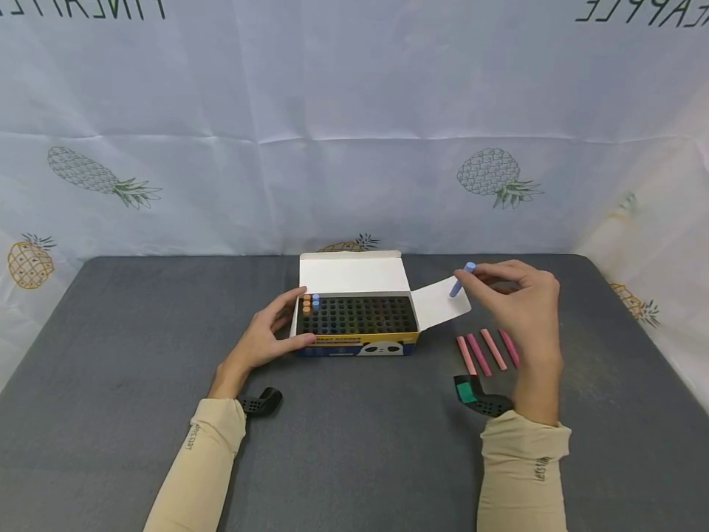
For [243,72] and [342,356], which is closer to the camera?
[243,72]

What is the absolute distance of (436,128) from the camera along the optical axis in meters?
0.474

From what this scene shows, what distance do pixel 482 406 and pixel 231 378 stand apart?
0.306m

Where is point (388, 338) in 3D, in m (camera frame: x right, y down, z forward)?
(0.048, 0.115, 0.493)

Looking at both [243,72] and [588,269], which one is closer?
[243,72]

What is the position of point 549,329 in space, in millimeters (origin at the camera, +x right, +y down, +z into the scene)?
(199, 73, 372)

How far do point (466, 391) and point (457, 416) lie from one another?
125 mm

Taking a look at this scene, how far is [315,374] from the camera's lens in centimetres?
51.1

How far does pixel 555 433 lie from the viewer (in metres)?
0.354

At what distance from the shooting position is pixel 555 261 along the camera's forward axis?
72.8 centimetres

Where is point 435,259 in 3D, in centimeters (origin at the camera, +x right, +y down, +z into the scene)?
(16.0, -1.4, 70.1)

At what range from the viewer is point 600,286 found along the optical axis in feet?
2.255

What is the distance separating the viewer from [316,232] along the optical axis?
618 millimetres

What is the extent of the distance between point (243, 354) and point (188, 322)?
151 millimetres

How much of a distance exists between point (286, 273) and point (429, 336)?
0.284m

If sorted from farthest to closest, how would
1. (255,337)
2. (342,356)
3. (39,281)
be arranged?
(39,281) → (342,356) → (255,337)

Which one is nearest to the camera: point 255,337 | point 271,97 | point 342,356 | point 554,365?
point 554,365

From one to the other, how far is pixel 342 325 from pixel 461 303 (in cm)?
16.9

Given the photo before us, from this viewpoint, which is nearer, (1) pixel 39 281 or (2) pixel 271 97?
(2) pixel 271 97

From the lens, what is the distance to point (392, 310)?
53.0cm

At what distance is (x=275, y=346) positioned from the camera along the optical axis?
1.531ft

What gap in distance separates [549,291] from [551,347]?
6.4 centimetres

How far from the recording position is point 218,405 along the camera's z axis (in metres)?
0.410
